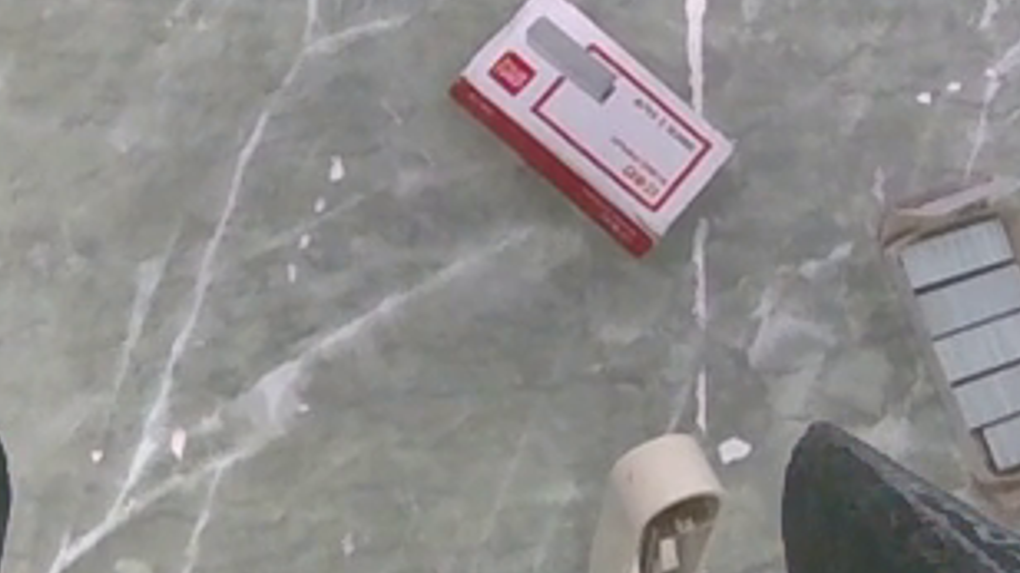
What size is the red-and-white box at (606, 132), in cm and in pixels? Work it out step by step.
Physical span: about 6.8 cm
Edge pixels: (493, 33), (687, 204)
Span in pixels = sqrt((687 - 493)^2 + (204 - 33)^2) = 259 px
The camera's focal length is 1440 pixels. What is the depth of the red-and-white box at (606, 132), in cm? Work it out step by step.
Distance from the camera = focal length * physical span / span in pixels = 1440 * 6.8 / 259 = 37.8 cm
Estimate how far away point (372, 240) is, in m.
0.378
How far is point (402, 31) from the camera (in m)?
0.394
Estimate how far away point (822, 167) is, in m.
0.406
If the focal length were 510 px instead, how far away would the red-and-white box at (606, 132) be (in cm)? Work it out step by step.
Distance from the camera = focal length * physical span / span in pixels = 510 * 6.8 / 259 = 13.4 cm
